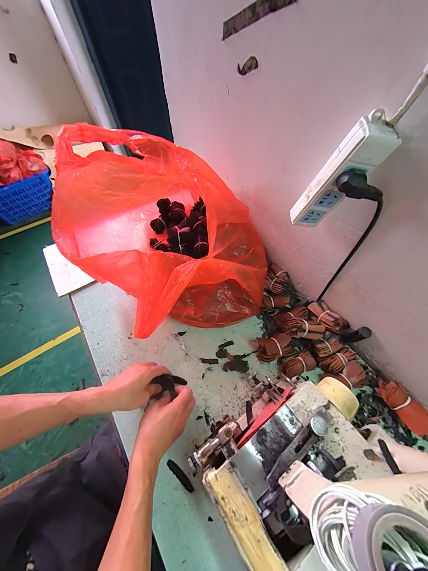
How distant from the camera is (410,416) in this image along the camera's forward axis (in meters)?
0.398

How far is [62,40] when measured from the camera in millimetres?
1162

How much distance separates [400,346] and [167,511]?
53.0 centimetres

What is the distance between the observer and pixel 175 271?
1.489 feet

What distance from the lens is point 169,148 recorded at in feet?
1.593

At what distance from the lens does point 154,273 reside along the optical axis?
0.506 metres

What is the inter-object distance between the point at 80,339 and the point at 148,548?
49.51 inches

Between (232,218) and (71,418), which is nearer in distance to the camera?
(71,418)

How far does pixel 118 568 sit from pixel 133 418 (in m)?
0.215

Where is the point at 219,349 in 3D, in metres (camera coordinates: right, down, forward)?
(0.013, 0.159, 0.510)

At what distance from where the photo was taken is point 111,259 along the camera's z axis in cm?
44.5

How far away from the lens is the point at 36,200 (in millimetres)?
1688

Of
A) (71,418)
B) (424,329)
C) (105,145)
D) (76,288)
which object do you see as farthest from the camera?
(76,288)

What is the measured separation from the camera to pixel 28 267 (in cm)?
151.0

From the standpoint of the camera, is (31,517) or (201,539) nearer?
(31,517)

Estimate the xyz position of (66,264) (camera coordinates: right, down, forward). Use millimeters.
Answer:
(-447, -65, 624)

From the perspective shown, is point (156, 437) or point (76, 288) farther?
point (76, 288)

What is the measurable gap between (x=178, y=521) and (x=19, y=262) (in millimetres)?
1887

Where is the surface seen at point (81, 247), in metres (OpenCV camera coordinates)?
(-0.321, -0.092, 0.499)

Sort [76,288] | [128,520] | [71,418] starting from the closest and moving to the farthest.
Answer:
[128,520], [71,418], [76,288]

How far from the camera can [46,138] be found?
5.295 ft

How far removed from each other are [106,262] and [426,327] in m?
0.607

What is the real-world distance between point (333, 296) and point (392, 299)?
0.410 feet
